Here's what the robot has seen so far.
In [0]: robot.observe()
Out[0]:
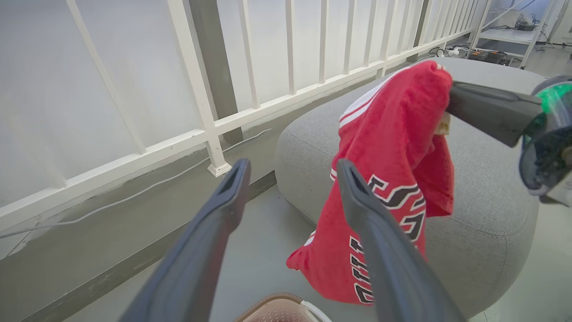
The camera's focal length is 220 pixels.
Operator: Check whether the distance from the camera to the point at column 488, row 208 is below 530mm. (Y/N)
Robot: Y
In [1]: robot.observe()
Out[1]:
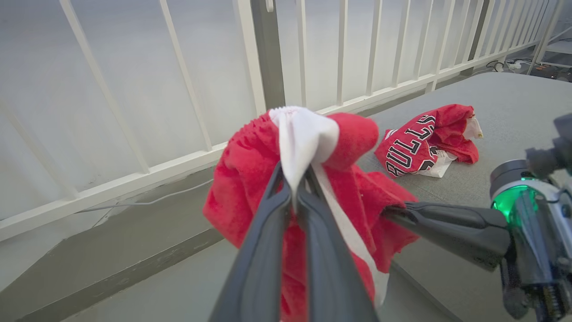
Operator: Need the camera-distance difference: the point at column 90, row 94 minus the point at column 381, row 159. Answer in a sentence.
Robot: The additional distance from the camera to the point at column 90, row 94, beyond the point at column 381, row 159, is 218mm.
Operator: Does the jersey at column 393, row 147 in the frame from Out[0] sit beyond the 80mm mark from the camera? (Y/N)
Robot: Y
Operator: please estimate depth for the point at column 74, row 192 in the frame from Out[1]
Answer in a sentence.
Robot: In camera coordinates, the point at column 74, row 192 in the frame from Out[1] has a depth of 576mm.
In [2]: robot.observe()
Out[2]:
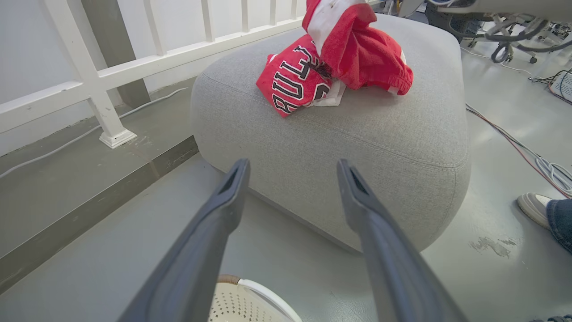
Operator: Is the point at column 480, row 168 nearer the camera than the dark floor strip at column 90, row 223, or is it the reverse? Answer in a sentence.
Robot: When the point at column 480, row 168 and the dark floor strip at column 90, row 223 are compared by distance to the camera, the closer is the dark floor strip at column 90, row 223.
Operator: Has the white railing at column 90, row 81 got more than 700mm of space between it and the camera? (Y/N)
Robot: N
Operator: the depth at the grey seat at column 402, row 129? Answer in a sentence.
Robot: The grey seat at column 402, row 129 lies at roughly 323mm from the camera.
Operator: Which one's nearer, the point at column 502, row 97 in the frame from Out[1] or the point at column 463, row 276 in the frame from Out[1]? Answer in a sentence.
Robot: Of the two, the point at column 502, row 97 in the frame from Out[1] and the point at column 463, row 276 in the frame from Out[1], the one nearest the camera is the point at column 463, row 276 in the frame from Out[1].
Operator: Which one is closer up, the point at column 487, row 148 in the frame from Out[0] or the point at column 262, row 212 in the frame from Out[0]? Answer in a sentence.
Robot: Between the point at column 487, row 148 in the frame from Out[0] and the point at column 262, row 212 in the frame from Out[0], the one more in the foreground is the point at column 487, row 148 in the frame from Out[0].
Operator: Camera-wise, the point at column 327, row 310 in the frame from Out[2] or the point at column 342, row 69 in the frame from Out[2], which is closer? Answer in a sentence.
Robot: Comparing the point at column 327, row 310 in the frame from Out[2] with the point at column 342, row 69 in the frame from Out[2], the nearer to the camera is the point at column 342, row 69 in the frame from Out[2].
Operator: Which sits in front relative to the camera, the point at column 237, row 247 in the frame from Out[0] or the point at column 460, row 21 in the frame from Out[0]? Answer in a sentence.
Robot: When the point at column 237, row 247 in the frame from Out[0] and the point at column 460, row 21 in the frame from Out[0] are compared by distance to the camera, the closer is the point at column 237, row 247 in the frame from Out[0].
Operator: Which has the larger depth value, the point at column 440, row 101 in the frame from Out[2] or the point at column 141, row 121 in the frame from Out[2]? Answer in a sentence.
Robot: Checking the point at column 440, row 101 in the frame from Out[2] against the point at column 141, row 121 in the frame from Out[2], the farther from the camera turns out to be the point at column 141, row 121 in the frame from Out[2].
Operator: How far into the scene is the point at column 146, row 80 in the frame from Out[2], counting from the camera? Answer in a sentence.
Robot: Seen from the camera, the point at column 146, row 80 in the frame from Out[2] lies at a depth of 804mm.
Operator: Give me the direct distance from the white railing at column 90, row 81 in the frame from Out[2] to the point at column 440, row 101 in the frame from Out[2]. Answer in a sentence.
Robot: In the real scene, the white railing at column 90, row 81 in the frame from Out[2] and the point at column 440, row 101 in the frame from Out[2] are separated by 751mm, point to point.
